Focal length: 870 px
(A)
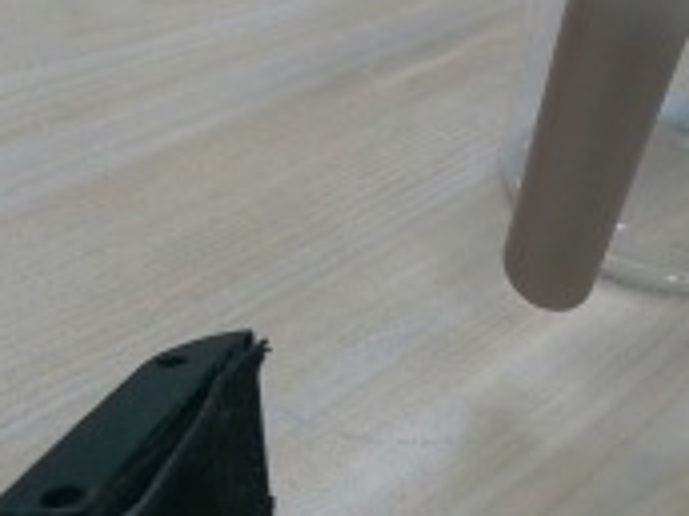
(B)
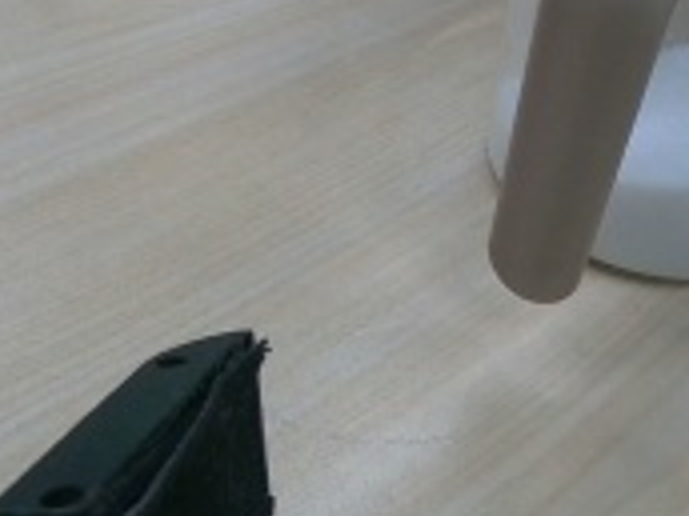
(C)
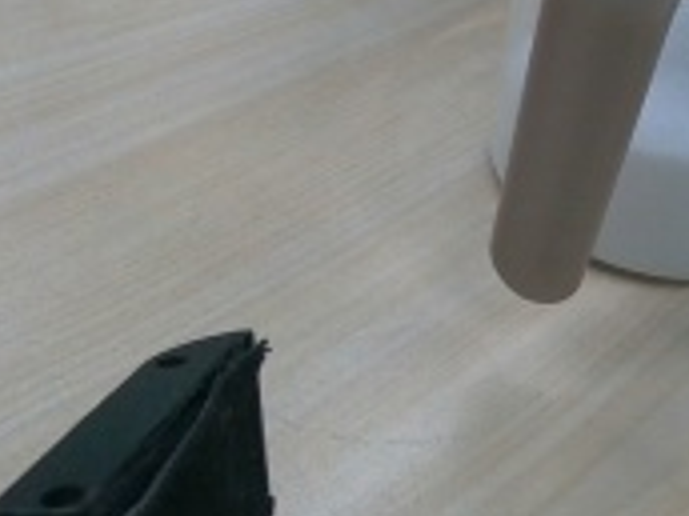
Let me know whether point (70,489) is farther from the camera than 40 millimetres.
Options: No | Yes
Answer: Yes
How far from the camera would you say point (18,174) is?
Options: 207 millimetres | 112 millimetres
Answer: 207 millimetres
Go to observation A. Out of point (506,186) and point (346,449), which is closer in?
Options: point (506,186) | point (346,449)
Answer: point (346,449)
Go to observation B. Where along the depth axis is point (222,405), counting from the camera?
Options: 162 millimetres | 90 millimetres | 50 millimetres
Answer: 90 millimetres
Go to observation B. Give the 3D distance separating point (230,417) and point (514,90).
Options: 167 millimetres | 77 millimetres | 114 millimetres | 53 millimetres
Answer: 114 millimetres
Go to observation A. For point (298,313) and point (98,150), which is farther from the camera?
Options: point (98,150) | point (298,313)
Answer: point (98,150)
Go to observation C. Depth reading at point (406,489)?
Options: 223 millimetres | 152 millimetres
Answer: 152 millimetres
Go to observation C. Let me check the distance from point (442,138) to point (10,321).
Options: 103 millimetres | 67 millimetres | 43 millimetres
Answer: 103 millimetres
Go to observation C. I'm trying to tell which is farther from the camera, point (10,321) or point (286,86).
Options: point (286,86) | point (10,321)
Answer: point (286,86)
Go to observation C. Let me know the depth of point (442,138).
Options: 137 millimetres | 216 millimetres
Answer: 216 millimetres
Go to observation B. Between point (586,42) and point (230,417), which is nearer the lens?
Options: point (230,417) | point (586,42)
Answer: point (230,417)
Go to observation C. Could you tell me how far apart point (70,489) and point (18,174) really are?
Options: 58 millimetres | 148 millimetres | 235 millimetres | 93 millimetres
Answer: 148 millimetres
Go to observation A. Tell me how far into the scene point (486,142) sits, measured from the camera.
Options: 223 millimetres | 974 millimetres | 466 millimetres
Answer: 223 millimetres
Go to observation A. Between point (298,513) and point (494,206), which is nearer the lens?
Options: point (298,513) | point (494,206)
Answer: point (298,513)
